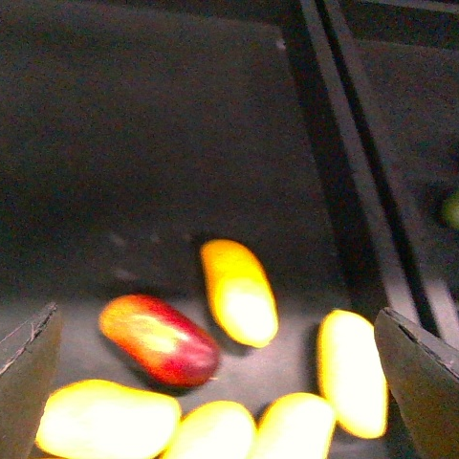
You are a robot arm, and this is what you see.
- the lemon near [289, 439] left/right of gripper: right
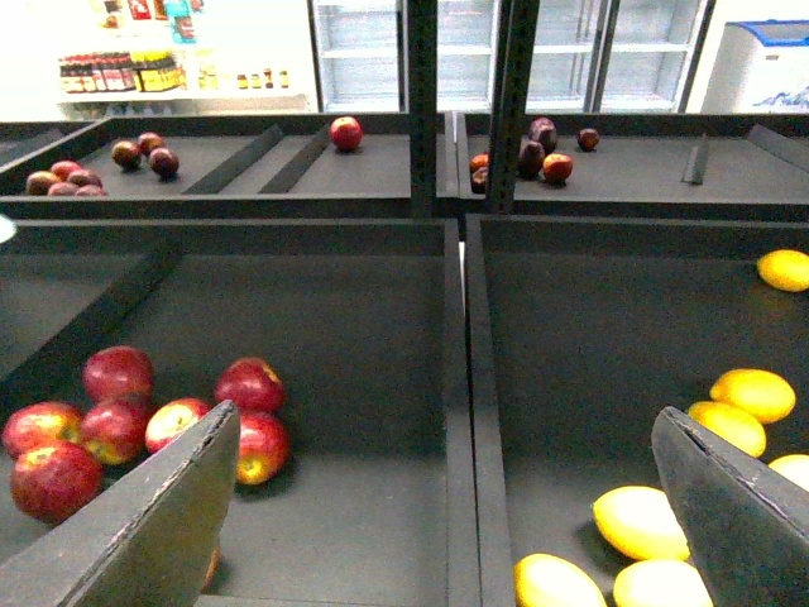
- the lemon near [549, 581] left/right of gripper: right
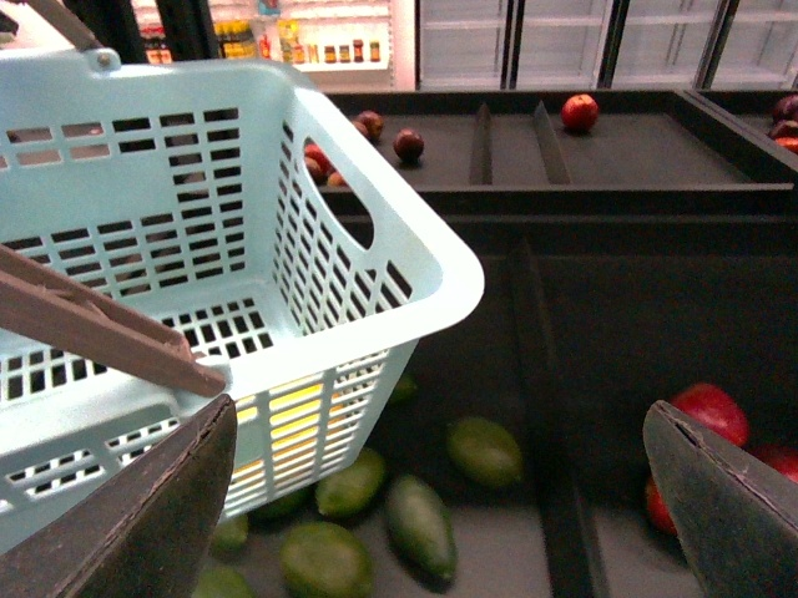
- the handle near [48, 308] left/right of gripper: left
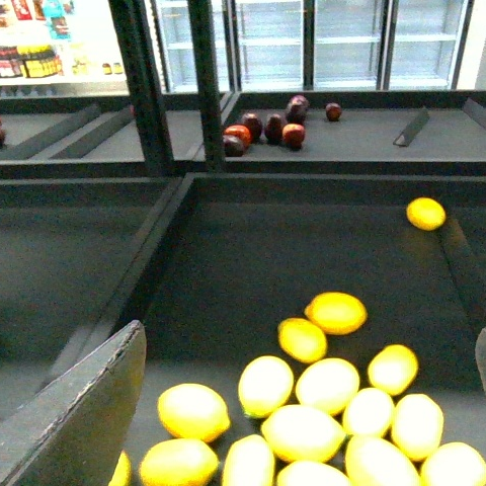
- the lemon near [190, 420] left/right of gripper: left
